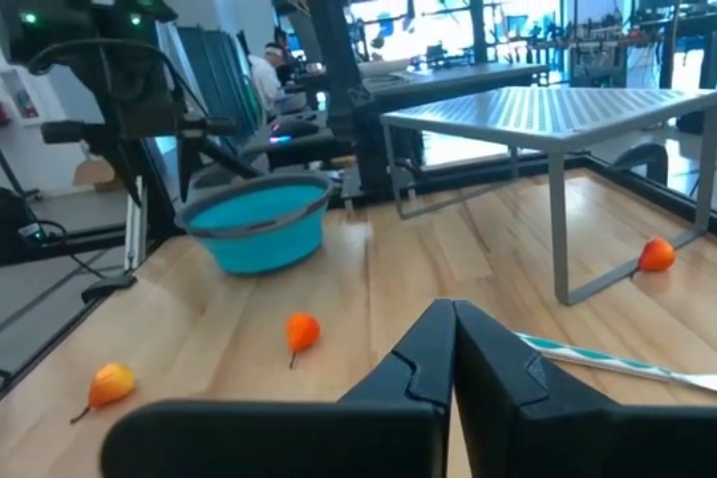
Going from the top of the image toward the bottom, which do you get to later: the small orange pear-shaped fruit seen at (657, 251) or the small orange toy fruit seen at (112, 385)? the small orange toy fruit
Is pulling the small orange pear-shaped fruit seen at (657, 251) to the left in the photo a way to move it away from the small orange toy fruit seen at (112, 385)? no
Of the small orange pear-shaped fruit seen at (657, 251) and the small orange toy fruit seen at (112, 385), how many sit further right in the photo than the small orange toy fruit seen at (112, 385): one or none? one
